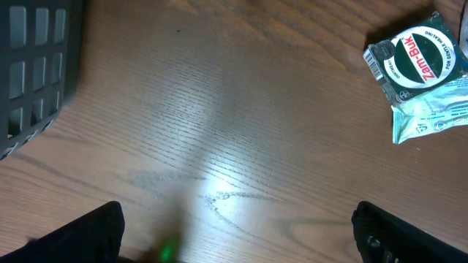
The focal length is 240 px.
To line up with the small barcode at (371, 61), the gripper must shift right.
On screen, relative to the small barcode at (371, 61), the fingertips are lower.
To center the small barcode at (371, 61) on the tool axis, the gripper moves 5.2 in to the right and 1.3 in up.
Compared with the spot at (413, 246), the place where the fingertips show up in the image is higher.
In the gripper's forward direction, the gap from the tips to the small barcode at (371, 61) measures 6.5 in.
